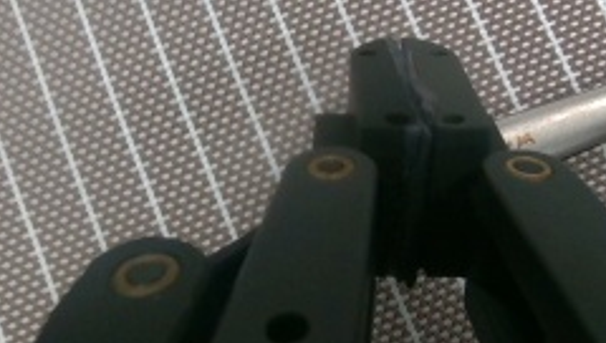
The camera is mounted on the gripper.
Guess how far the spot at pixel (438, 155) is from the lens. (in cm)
Approx. 8.0 centimetres
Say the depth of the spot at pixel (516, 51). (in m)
Approx. 0.112 metres
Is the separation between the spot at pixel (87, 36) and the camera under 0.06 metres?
No
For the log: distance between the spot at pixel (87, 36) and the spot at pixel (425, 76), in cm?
Approx. 7.6 centimetres
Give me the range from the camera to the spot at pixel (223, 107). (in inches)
Approx. 4.7 inches
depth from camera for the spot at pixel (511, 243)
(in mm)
Approx. 66 millimetres
